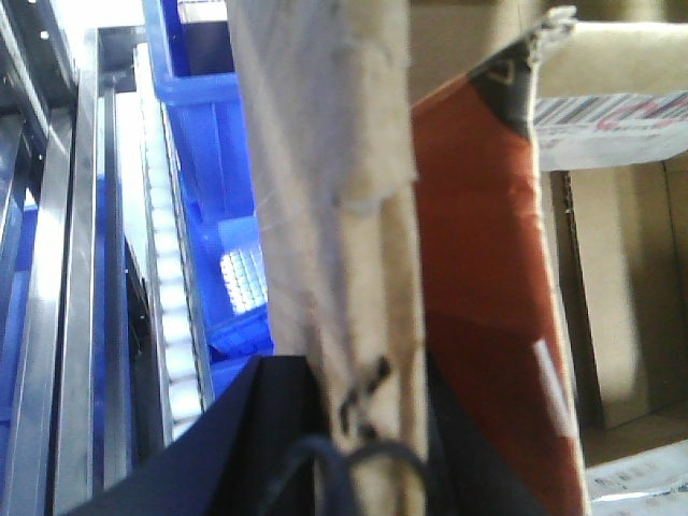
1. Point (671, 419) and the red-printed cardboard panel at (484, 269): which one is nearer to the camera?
Of point (671, 419) and the red-printed cardboard panel at (484, 269), the camera is closer to the red-printed cardboard panel at (484, 269).
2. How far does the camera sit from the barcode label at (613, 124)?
The camera is separated from the barcode label at (613, 124) by 202 mm.
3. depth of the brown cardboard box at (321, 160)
The brown cardboard box at (321, 160) lies at roughly 85 mm from the camera.
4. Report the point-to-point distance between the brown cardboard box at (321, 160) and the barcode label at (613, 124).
The actual distance between the brown cardboard box at (321, 160) and the barcode label at (613, 124) is close to 162 mm.
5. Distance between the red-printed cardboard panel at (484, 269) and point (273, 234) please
The distance of the red-printed cardboard panel at (484, 269) from point (273, 234) is about 76 mm.
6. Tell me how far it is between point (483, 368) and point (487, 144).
The distance of point (483, 368) from point (487, 144) is about 51 mm.
